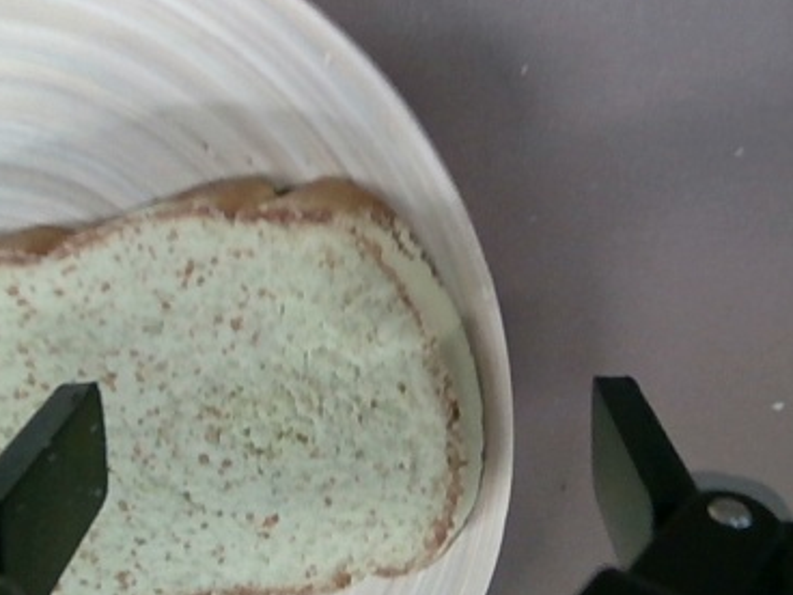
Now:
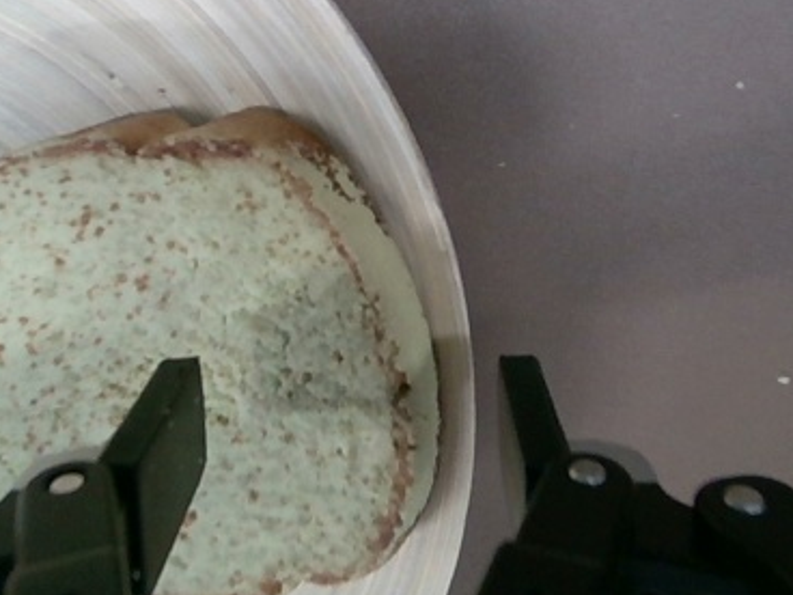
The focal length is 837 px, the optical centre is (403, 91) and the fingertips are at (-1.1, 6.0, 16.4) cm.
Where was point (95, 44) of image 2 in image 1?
[193, 120]
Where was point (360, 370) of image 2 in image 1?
[419, 399]
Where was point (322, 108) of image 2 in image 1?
[385, 177]
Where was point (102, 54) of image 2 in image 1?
[198, 129]
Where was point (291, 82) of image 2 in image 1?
[360, 156]
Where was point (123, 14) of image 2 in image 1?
[219, 97]
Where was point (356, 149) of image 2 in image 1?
[411, 207]
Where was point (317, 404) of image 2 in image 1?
[383, 426]
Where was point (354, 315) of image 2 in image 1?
[416, 353]
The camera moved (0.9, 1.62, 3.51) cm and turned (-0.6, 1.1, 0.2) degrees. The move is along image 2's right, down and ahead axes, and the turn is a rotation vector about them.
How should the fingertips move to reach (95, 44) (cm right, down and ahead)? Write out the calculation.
Same point in image 1: (193, 120)
Lens distortion: small
Without the rotation = (193, 120) rotated by (0.6, -1.1, -0.2) degrees = (176, 112)
Shift in x = 176 - 95 = 81 px
Pixels from centre = 176 - 403 = -227 px
Depth = (focal length * move right - pixels from centre * move ahead) / shift = (837 * 0.9 - (-227) * 3.51) / 81 = (753.3 - (-796.77)) / 81 = 1550.07 / 81 = 19.1 cm
Right of the camera = (x - centre x) * depth / focal length = (95 - 403) * 19.1 / 837 = -7.0 cm
Down from the camera = (y - centre y) * depth / focal length = (44 - 91) * 19.1 / 837 = -1.1 cm
From the fingertips = (right, down, depth) - fingertips = (-7.0, -1.1, 19.1) - (-1.1, 6.0, 16.4) = (-5.9, -7.1, 2.7) cm
Between the fingers? no
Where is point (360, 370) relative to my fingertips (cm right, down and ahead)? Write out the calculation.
Same point in image 1: (419, 399)
Lens distortion: small
Without the rotation = (419, 399) rotated by (0.6, -1.1, -0.2) degrees = (404, 389)
Shift in x = 404 - 360 = 44 px
Pixels from centre = 404 - 403 = 1 px
Depth = (focal length * move right - pixels from centre * move ahead) / shift = (837 * 0.9 - 1 * 3.51) / 44 = (753.3 - 3.51) / 44 = 749.79 / 44 = 17.0 cm
Right of the camera = (x - centre x) * depth / focal length = (360 - 403) * 17.0 / 837 = -0.9 cm
Down from the camera = (y - centre y) * depth / focal length = (370 - 91) * 17.0 / 837 = 5.7 cm
From the fingertips = (right, down, depth) - fingertips = (-0.9, 5.7, 17.0) - (-1.1, 6.0, 16.4) = (0.2, -0.3, 0.6) cm
Between the fingers? maybe
